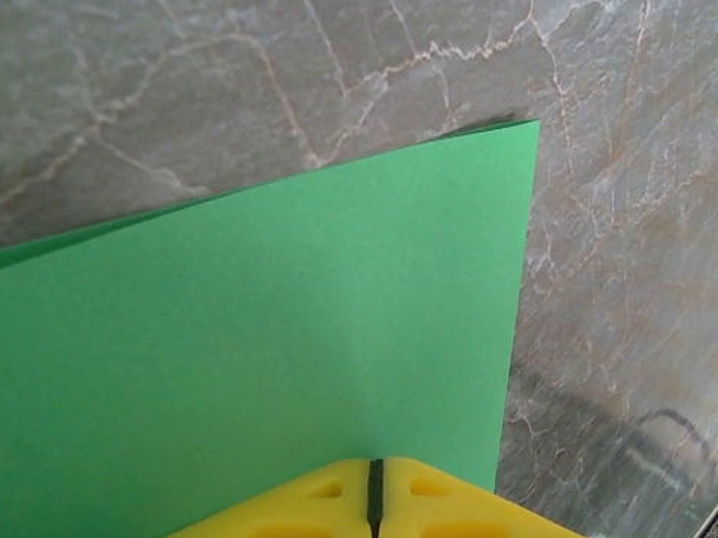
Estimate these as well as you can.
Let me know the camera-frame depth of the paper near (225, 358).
0.066 m.

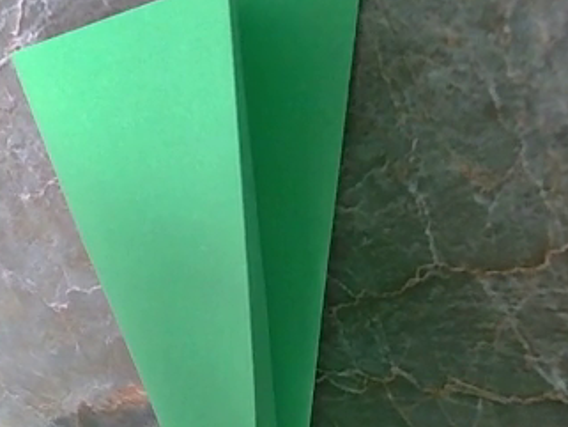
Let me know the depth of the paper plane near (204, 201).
0.123 m.

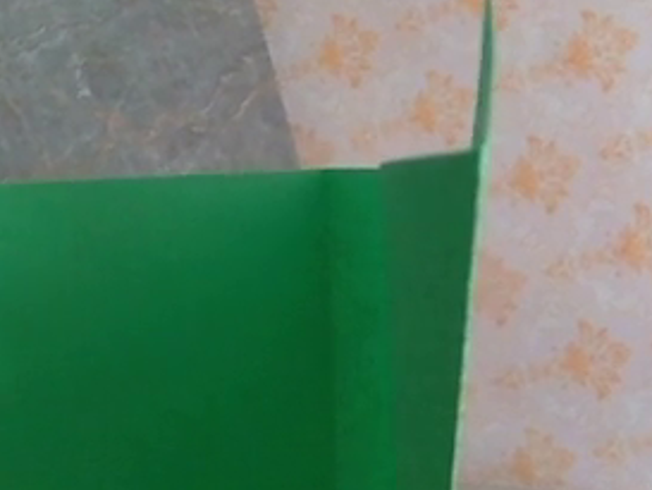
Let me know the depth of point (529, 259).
0.705 m.

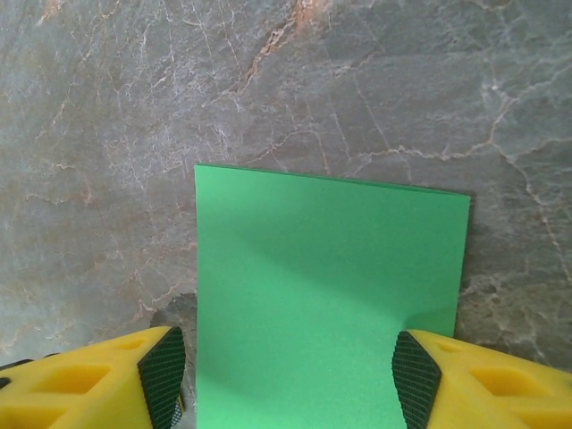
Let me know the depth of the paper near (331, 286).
0.103 m.

